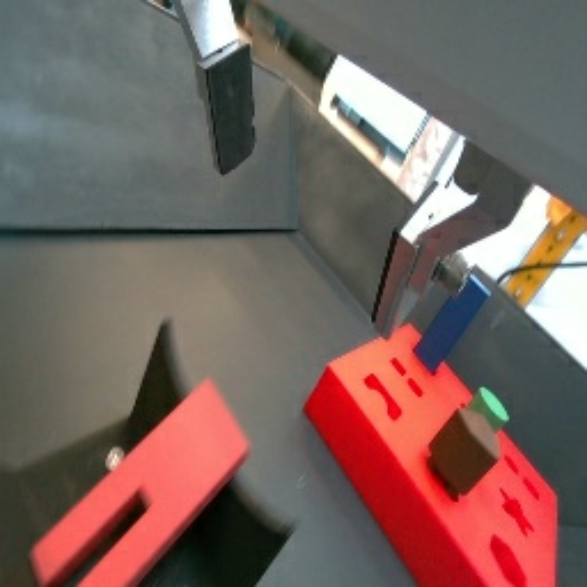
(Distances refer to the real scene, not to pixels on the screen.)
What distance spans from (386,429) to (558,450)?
311mm

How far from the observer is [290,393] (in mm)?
368

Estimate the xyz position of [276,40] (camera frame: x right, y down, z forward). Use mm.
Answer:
(-67, -1224, 2286)

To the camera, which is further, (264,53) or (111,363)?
(264,53)

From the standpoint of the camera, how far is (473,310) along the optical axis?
1.379 feet

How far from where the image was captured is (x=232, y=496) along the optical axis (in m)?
0.20

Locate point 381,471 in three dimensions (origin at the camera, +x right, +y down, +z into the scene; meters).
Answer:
(0.084, 0.118, 0.315)

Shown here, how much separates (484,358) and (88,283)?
1.670 feet

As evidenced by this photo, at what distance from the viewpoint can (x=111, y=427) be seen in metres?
0.24

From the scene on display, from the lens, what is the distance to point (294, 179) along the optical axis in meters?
0.65

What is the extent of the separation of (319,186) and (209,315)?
1.103ft

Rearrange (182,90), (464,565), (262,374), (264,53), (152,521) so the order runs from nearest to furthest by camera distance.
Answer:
1. (152,521)
2. (464,565)
3. (262,374)
4. (182,90)
5. (264,53)

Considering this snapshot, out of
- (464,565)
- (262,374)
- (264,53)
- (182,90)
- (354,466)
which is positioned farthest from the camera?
(264,53)

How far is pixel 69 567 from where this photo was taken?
171mm

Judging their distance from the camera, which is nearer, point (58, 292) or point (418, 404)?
point (58, 292)

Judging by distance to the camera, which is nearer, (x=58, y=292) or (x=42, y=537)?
(x=42, y=537)

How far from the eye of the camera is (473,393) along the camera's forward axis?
517mm

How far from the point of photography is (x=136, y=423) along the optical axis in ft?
0.81

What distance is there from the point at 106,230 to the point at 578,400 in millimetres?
594

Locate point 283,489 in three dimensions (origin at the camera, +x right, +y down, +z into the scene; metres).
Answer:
(-0.003, 0.120, 0.290)

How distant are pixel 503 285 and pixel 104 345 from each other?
1.815 feet

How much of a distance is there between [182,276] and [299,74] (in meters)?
2.12

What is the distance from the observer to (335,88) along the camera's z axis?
216.3 cm
